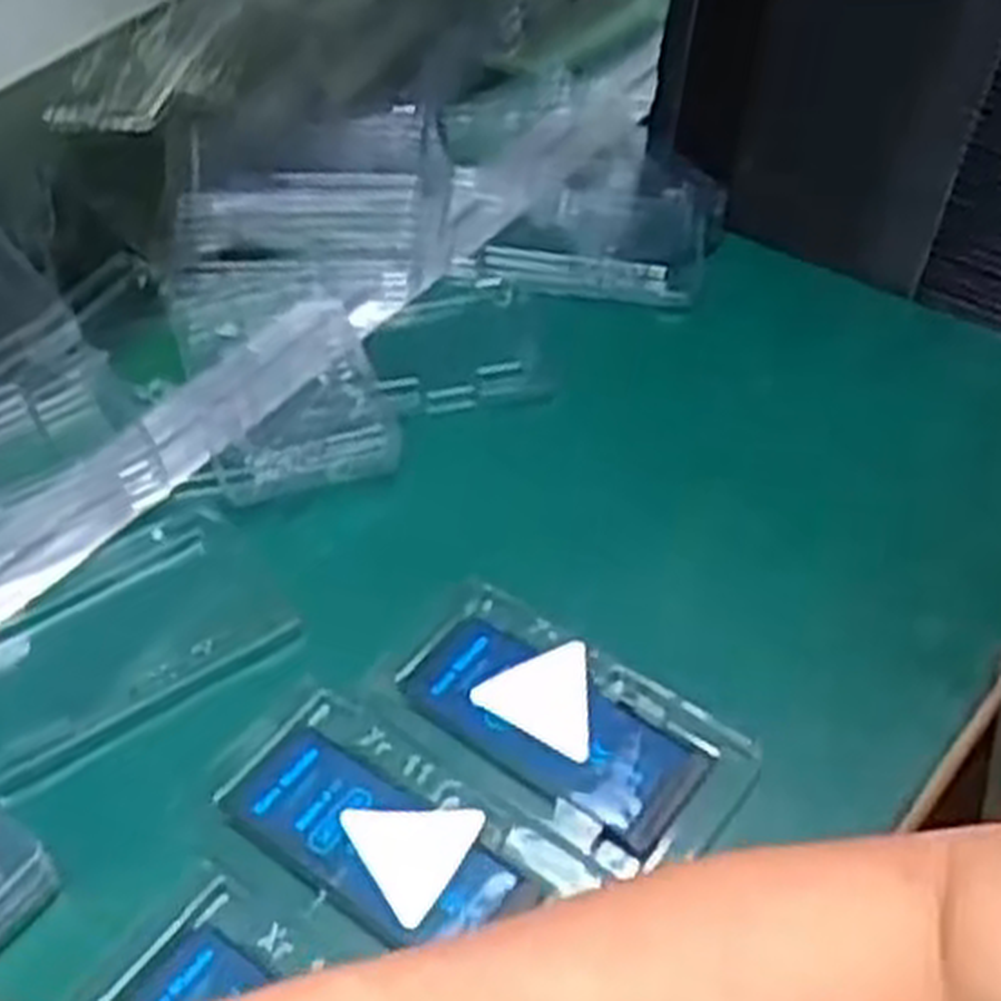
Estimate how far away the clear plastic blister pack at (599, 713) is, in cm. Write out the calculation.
Edge pixels: (425, 641), (722, 831)
Real size: about 12.4 cm
Apparent size = sqrt((722 - 425)^2 + (831 - 641)^2) = 353 px
Focal length: about 1350 px
Distance from the camera = focal length * real size / apparent size = 1350 * 12.4 / 353 = 47.4 cm
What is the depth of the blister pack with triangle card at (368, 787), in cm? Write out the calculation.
Edge pixels: (219, 767), (605, 874)
Real size: about 13.3 cm
Apparent size = sqrt((605 - 219)^2 + (874 - 767)^2) = 401 px
Distance from the camera = focal length * real size / apparent size = 1350 * 13.3 / 401 = 44.8 cm
